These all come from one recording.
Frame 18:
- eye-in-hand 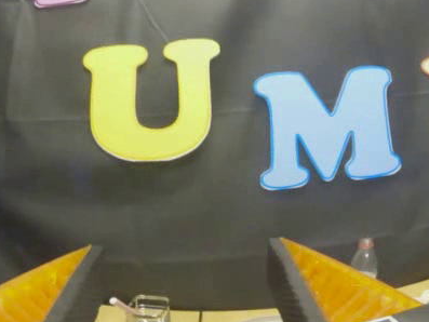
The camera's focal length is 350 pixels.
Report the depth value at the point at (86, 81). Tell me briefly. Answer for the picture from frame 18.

Depth: 83.2 cm.

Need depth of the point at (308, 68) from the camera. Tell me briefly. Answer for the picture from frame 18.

84.9 cm.

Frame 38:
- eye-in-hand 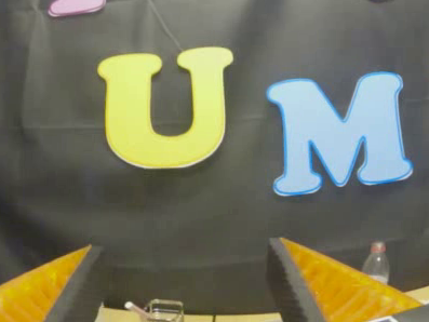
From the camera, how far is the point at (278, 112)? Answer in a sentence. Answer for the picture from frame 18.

It's about 85.0 cm away.

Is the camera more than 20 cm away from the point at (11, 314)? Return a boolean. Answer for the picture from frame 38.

false

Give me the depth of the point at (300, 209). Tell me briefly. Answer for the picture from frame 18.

Roughly 84.5 cm from the viewpoint.

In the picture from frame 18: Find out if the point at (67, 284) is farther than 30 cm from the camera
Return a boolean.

false

